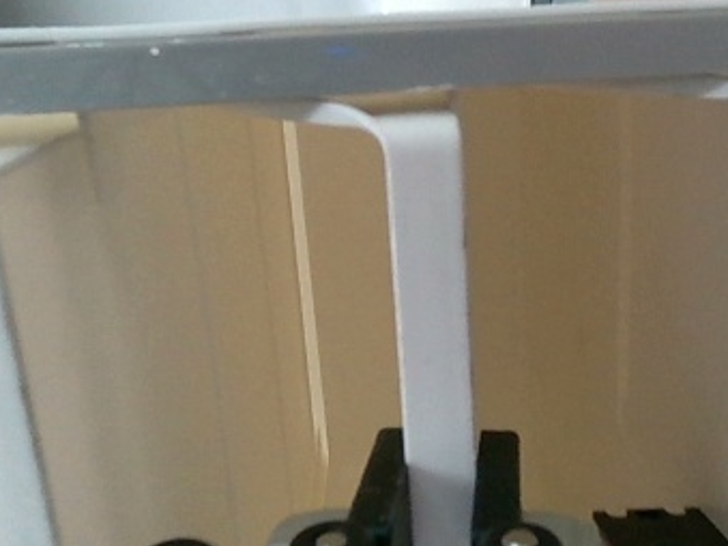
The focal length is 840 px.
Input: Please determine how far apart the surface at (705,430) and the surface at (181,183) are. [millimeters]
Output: Just about 143 mm.
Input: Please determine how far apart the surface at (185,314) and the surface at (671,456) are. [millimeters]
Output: Just about 134 mm.
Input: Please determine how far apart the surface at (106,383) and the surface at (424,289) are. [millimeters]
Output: Just about 64 mm.
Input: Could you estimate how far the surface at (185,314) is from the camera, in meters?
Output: About 0.215 m from the camera.
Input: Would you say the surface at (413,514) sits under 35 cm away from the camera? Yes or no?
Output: Yes.
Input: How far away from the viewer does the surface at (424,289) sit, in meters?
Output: It's roughly 0.137 m from the lens.
